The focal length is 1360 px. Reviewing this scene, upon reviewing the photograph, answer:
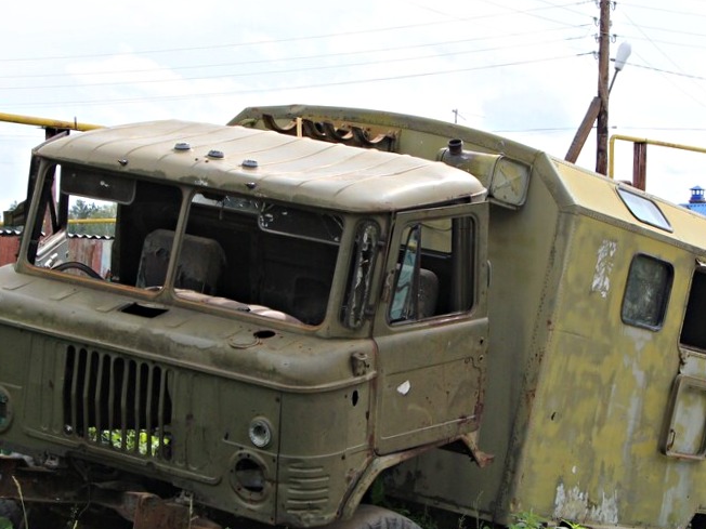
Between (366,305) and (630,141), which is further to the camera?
(630,141)

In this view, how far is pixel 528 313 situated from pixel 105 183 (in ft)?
8.74

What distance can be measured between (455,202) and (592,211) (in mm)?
1198

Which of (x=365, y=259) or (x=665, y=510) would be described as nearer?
(x=365, y=259)

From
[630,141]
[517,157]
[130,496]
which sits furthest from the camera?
[630,141]

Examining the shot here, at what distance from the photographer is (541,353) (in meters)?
8.28

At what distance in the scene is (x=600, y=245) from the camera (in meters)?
8.64

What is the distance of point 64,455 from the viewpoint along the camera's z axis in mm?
7434

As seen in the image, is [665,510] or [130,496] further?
[665,510]

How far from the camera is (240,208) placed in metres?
7.53

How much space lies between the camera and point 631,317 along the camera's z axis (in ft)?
29.9

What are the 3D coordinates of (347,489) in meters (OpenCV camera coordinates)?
(-0.03, 1.17, 7.01)

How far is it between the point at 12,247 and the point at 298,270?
9.23 m

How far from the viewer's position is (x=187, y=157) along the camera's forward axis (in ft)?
25.0

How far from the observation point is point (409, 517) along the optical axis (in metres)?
8.34

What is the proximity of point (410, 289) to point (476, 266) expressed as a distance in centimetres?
62

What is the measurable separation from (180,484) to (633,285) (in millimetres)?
3586

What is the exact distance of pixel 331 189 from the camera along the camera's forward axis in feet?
23.6

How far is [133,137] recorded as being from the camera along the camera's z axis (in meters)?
8.00

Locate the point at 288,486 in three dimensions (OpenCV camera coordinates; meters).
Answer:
(-0.32, 1.11, 6.77)

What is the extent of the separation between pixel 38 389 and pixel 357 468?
5.93 feet

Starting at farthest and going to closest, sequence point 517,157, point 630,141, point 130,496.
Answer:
point 630,141 > point 517,157 > point 130,496

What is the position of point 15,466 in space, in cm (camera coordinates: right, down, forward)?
(-187, 112, 754)
